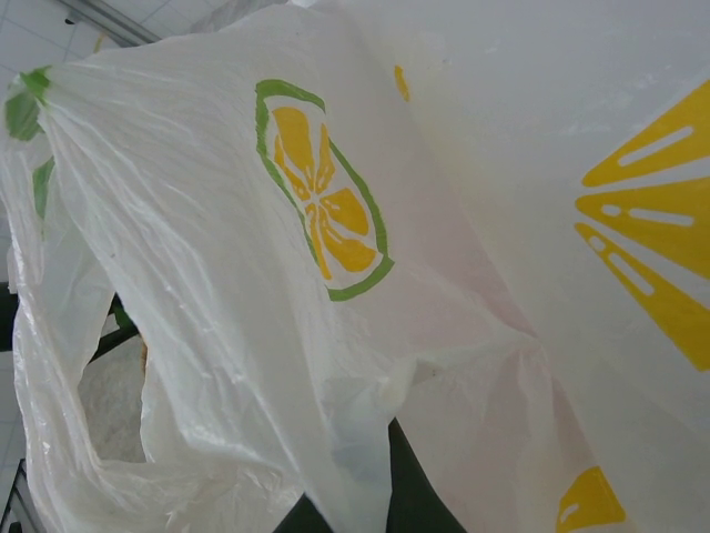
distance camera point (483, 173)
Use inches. 10.1
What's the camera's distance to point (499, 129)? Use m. 0.257
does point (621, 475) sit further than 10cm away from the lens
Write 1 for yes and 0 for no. 1
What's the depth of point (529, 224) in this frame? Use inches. 9.1
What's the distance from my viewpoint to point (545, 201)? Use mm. 228
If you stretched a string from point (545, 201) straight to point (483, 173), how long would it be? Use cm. 4.4
